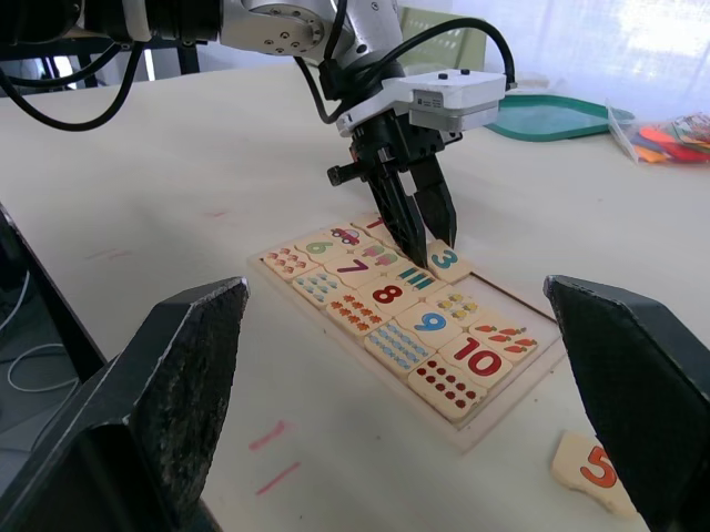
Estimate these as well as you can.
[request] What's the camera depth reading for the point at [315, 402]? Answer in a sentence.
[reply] The point at [315, 402] lies at roughly 222 millimetres from the camera.
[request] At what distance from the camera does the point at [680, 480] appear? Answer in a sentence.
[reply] The estimated depth of the point at [680, 480] from the camera is 63 millimetres.
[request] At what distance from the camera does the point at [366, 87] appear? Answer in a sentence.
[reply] The z-distance from the camera to the point at [366, 87] is 298 millimetres.
